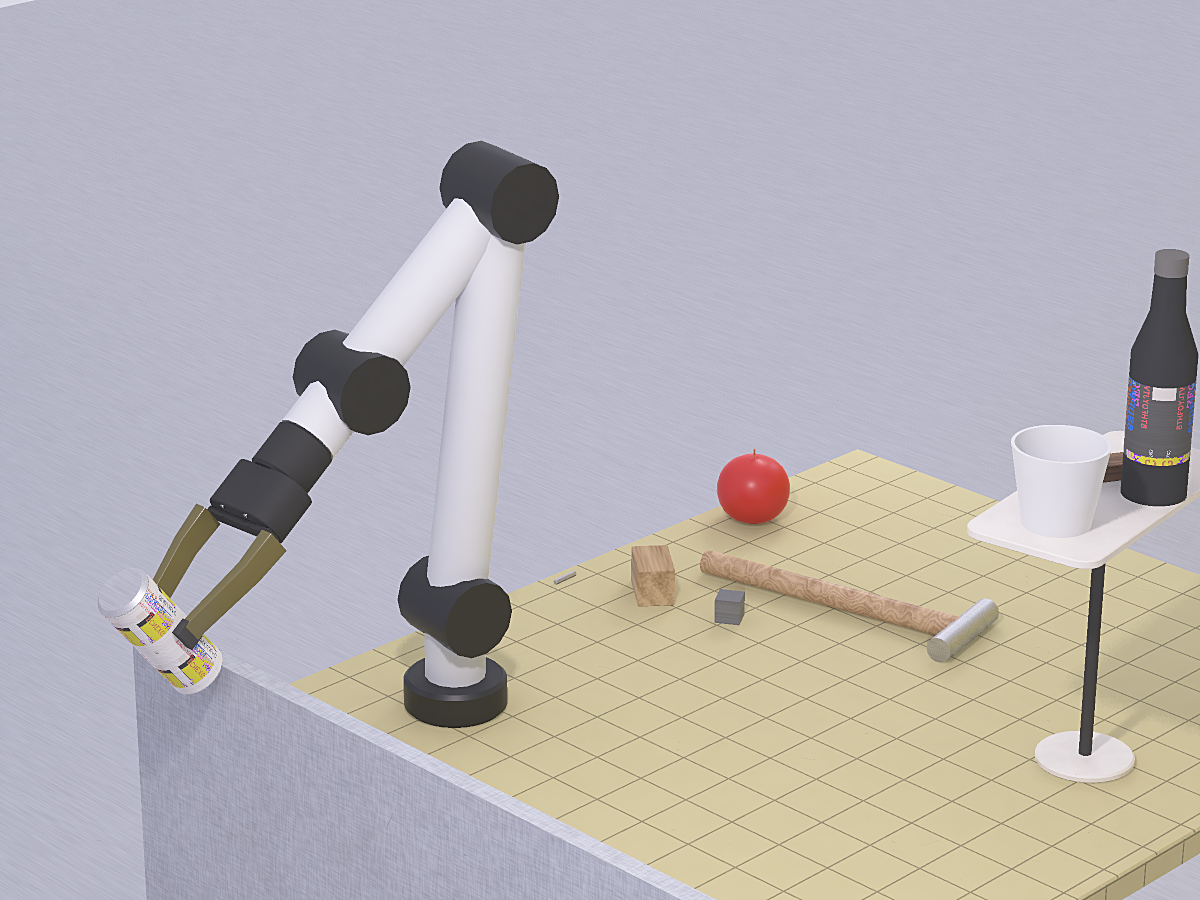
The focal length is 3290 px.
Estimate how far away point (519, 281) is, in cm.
305.0
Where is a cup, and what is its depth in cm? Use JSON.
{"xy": [1059, 478], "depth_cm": 287.6}
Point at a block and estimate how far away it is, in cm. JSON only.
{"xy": [729, 607], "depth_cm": 336.8}
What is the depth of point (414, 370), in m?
5.866
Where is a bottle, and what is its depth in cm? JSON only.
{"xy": [1161, 392], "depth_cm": 293.2}
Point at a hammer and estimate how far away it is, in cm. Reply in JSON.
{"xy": [861, 602], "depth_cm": 338.1}
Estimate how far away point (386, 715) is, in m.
3.185
